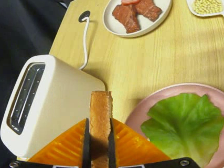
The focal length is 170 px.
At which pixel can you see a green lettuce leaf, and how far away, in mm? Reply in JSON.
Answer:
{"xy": [184, 125], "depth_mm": 248}

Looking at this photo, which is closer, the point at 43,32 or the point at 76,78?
the point at 76,78

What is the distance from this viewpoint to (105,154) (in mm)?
123

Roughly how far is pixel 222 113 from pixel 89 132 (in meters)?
0.207

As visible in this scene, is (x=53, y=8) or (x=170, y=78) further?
(x=53, y=8)

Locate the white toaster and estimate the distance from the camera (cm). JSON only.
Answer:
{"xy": [53, 102], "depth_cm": 26.3}

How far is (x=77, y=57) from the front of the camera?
0.513 meters

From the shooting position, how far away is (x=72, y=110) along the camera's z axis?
29.7 cm

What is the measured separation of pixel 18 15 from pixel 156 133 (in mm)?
979

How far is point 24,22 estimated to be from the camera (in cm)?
85.3

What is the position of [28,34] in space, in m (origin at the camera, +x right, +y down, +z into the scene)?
(-0.500, -0.317, 0.897)

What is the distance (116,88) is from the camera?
38.8 centimetres

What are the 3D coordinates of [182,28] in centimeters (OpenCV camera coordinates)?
(15.8, -13.3, 33.9)

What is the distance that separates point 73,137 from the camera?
0.394ft

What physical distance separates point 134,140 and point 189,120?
0.549 ft

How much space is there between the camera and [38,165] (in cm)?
7.5

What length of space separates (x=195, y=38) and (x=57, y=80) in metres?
0.281

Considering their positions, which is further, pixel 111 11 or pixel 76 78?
pixel 111 11

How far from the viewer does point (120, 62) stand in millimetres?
409
